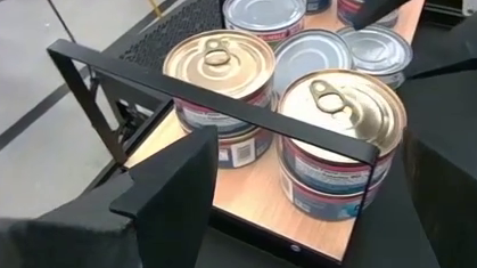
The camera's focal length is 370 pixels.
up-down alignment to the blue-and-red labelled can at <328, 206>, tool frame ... 115 millimeters down
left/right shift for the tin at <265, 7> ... 23 millimeters to the left
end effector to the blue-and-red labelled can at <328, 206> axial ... 118 millimeters
